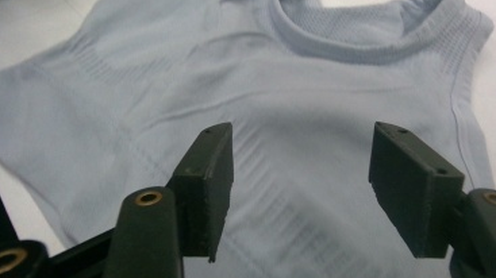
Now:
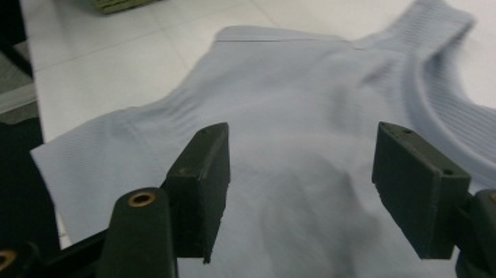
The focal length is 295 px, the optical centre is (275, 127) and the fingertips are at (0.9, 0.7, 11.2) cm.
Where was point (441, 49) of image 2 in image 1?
out of view
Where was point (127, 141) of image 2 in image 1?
[36, 80]
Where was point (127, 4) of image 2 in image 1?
out of view
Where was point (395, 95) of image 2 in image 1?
[262, 13]
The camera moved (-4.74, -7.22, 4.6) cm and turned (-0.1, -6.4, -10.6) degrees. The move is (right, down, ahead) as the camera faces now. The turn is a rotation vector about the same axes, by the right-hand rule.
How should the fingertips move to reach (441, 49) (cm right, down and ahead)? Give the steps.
Same point in image 1: out of view, so can't triangulate
Depth ≈ 22.4 cm
Right of the camera = (x − centre x) × depth / focal length = (441 − 275) × 22.4 / 295 = 12.6 cm
Down from the camera = (y − centre y) × depth / focal length = (49 − 127) × 22.4 / 295 = -5.9 cm
From the fingertips = (right, down, depth) − fingertips = (12.6, -5.9, 22.4) − (0.9, 0.7, 11.2) = (11.7, -6.6, 11.2) cm
Is that point where the fingertips would close? no
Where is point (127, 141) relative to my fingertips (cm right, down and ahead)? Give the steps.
Same point in image 1: (36, 80)
Lens distortion: small
Corrected for the turn = (36, 80) rotated by (0.1, 6.4, 10.6) degrees = (97, 46)
Parallax in y = 46 − 141 = -95 px
Pixels from centre = 46 − 127 = -81 px
Depth = (focal length × move down − pixels from centre × move ahead) / parallax = (295 × (-7.22) − (-81) × 4.6) / (-95) = (-2129.9 − (-372.6)) / (-95) = -1757.3 / (-95) = 18.5 cm
Right of the camera = (x − centre x) × depth / focal length = (127 − 275) × 18.5 / 295 = -9.3 cm
Down from the camera = (y − centre y) × depth / focal length = (141 − 127) × 18.5 / 295 = 0.9 cm
From the fingertips = (right, down, depth) − fingertips = (-9.3, 0.9, 18.5) − (0.9, 0.7, 11.2) = (-10.2, 0.2, 7.3) cm
Is that point where the fingertips would close? no
